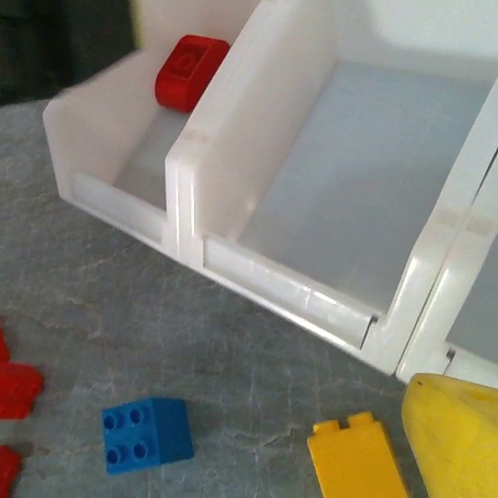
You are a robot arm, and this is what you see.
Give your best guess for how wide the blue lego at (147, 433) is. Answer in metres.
0.031 meters
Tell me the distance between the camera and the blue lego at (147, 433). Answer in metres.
0.209 meters
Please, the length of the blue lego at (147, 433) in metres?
0.047 meters
